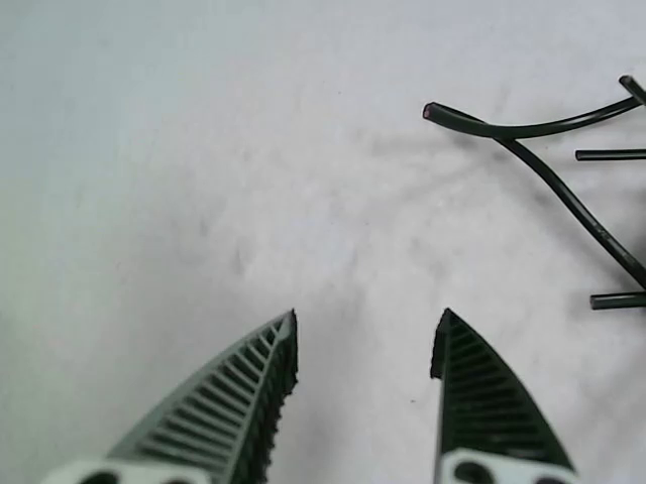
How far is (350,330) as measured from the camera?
0.544ft

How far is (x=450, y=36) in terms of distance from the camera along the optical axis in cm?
20.7

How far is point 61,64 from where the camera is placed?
10.07 inches

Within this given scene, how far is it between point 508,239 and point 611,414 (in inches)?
2.50

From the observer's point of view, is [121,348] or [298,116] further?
[298,116]

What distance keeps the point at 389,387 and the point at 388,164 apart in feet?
0.289

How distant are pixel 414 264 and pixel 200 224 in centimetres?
9.2

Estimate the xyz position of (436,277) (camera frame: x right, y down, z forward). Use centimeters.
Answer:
(4.1, 1.3, 16.6)

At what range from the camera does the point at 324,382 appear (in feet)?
0.527

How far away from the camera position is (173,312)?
0.184 meters

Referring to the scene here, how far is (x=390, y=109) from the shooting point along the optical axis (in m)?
0.198

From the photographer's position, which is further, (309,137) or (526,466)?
(309,137)

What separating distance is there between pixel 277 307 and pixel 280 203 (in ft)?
0.148

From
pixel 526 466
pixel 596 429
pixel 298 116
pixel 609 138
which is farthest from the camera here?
pixel 298 116

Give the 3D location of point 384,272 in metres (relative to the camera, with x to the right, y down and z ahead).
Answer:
(0.023, 0.011, 0.171)

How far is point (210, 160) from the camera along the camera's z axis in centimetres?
20.8

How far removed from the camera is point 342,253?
17.8 centimetres

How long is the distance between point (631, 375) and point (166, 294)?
0.168 meters

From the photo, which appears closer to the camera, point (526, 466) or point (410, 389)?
point (526, 466)

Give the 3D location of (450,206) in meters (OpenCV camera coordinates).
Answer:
(0.049, -0.014, 0.176)

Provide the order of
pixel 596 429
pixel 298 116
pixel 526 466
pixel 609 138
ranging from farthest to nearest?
pixel 298 116 → pixel 609 138 → pixel 596 429 → pixel 526 466

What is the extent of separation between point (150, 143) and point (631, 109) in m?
0.206

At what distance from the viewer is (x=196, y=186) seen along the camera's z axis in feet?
0.671
